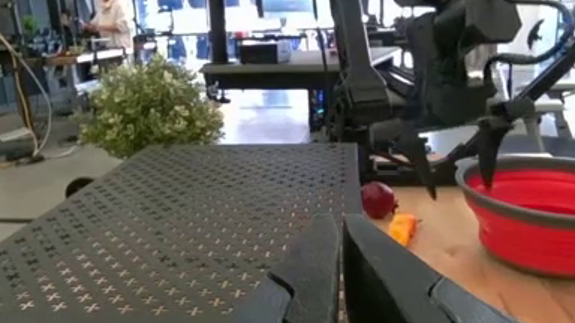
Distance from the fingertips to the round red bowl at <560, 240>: 42 cm.
